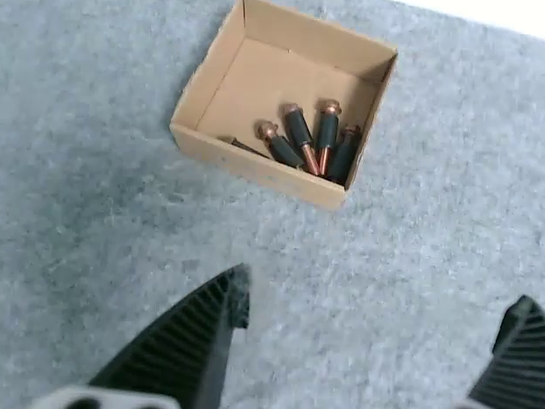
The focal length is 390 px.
In the real scene, the surface at (368, 59) and the surface at (147, 394) are separated by 35.5 centimeters, point to point.
In the real scene, the surface at (138, 149) and the surface at (251, 158) are separated by 12.0 centimeters, point to point.
In the real scene, the surface at (449, 172) and the surface at (470, 219) are separated by 4.7 centimeters, point to point.
